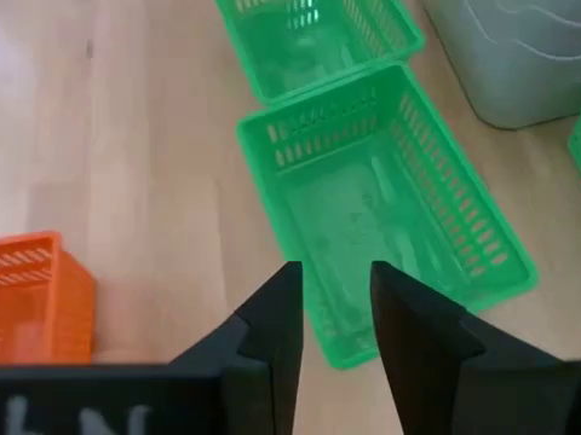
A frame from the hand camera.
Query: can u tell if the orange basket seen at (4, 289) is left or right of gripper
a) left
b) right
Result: a)
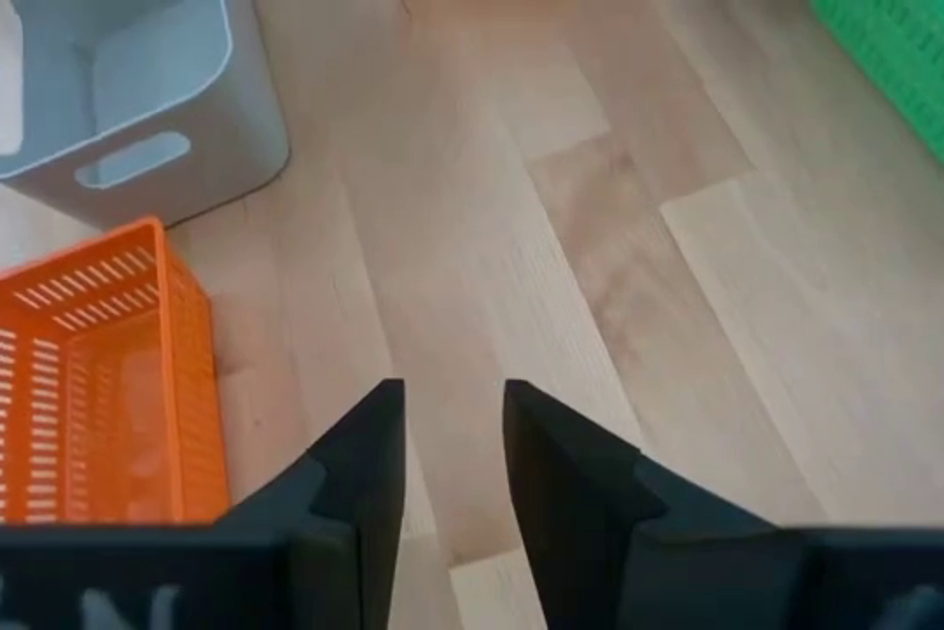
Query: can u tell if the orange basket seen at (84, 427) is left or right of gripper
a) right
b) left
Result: b)
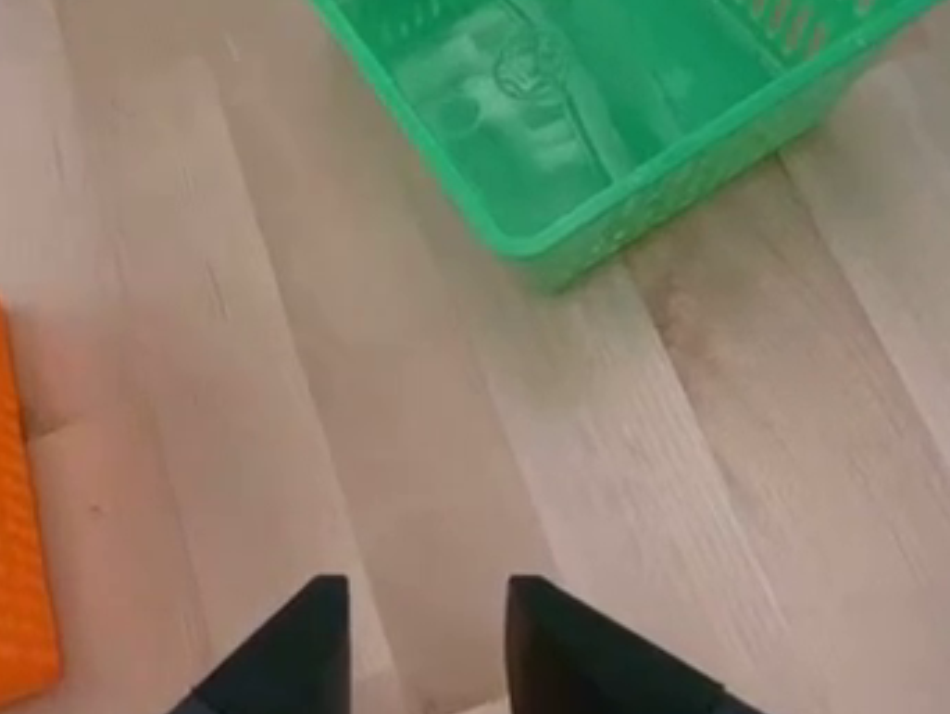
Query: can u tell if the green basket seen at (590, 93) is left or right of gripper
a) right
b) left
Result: a)
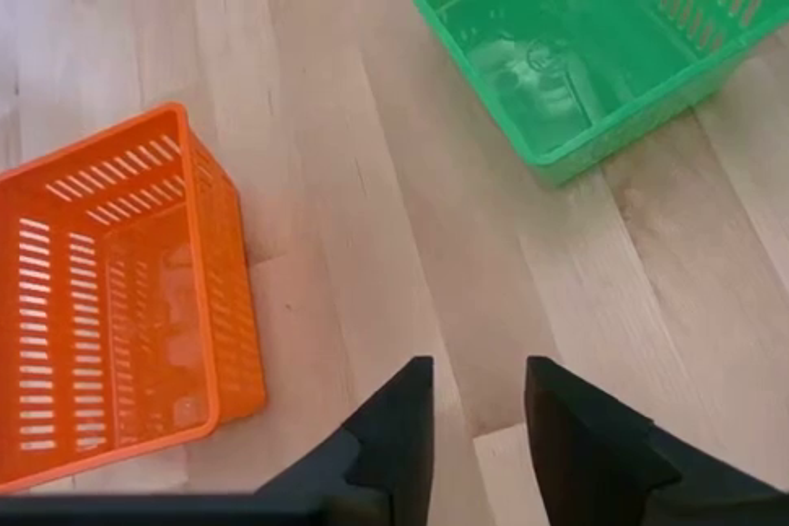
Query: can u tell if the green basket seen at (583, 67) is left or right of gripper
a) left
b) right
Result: b)
